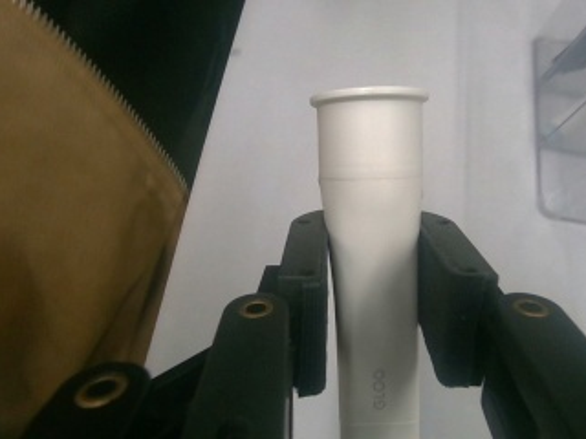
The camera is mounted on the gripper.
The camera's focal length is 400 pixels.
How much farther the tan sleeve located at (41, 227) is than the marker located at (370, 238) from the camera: 10.9cm.
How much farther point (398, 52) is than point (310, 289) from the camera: 16.8cm.
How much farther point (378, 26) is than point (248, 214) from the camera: 4.0cm.
